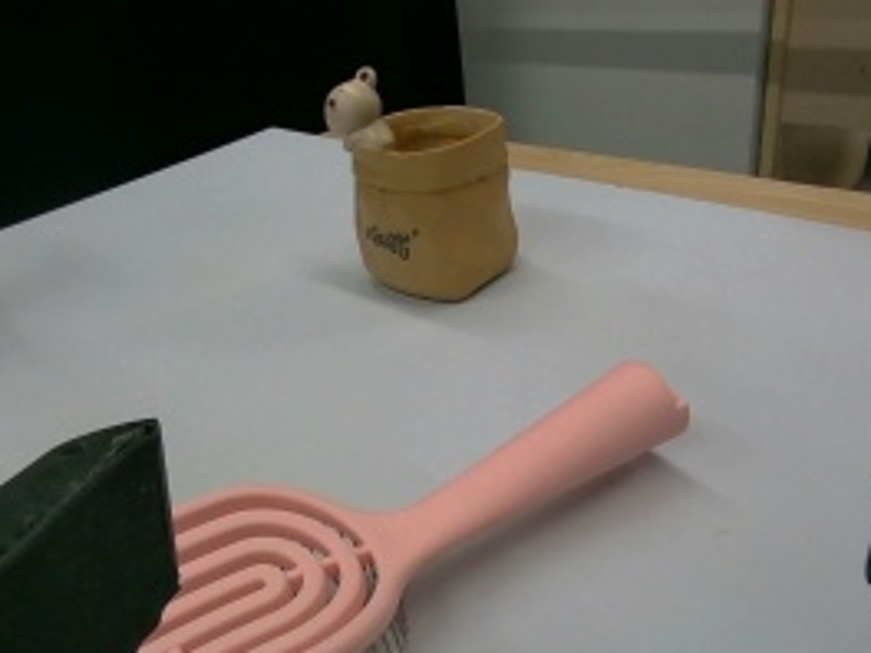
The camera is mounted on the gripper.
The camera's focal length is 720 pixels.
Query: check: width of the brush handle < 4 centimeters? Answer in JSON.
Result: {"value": true}
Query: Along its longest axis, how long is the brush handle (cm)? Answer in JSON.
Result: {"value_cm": 9.6}
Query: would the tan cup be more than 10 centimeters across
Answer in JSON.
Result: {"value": false}
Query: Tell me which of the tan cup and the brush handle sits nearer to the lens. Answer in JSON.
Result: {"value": "brush handle"}
